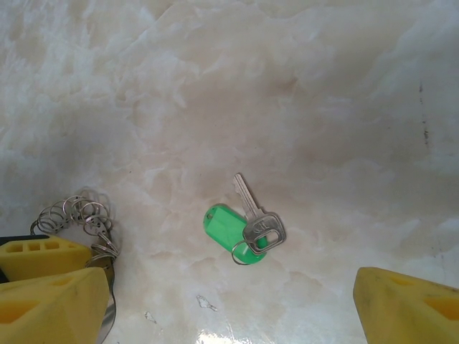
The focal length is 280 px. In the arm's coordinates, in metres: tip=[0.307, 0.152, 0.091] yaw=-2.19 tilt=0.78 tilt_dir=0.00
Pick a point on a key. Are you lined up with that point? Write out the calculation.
Key: pixel (247, 226)
Going straight down, the gripper lands at: (300, 254)
Error right in the picture ~ -0.032 m
Error up in the picture ~ 0.017 m
Picture right, in the arm's axes = (cos(yaw), sin(yaw)) = (cos(-2.19), sin(-2.19)) = (-0.580, -0.814)
Picture up, in the arm's axes = (-sin(yaw), cos(yaw)) = (0.814, -0.580)
Move = error right * picture right + error up * picture up = -0.032 * (-0.580, -0.814) + 0.017 * (0.814, -0.580) = (0.032, 0.016) m
Target = tip + move = (0.307, 0.152) + (0.032, 0.016) = (0.339, 0.168) m
Length of the move = sqrt(0.032**2 + 0.016**2) = 0.036 m
Lined up (within 0.02 m)? 0.036 >= 0.02, so no
